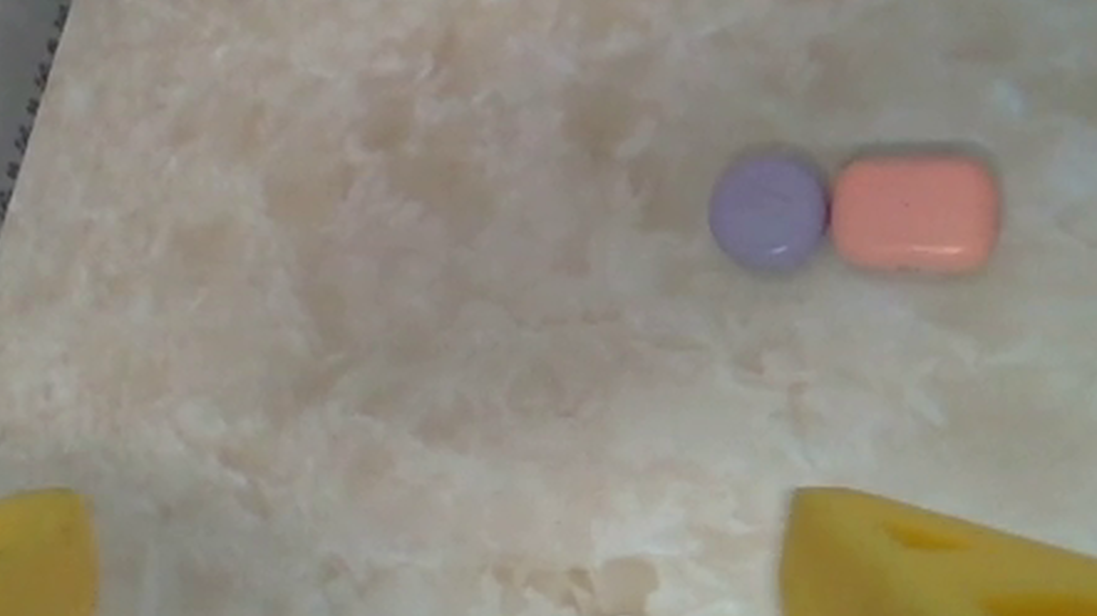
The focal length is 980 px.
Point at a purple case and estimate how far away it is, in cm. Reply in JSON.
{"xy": [773, 212], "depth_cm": 40.8}
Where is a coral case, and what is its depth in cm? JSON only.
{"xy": [914, 212], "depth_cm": 37.7}
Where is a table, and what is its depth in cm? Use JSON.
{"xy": [383, 182], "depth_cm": 55.5}
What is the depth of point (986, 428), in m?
0.356
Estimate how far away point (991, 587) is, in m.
0.070
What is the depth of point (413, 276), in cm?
51.9
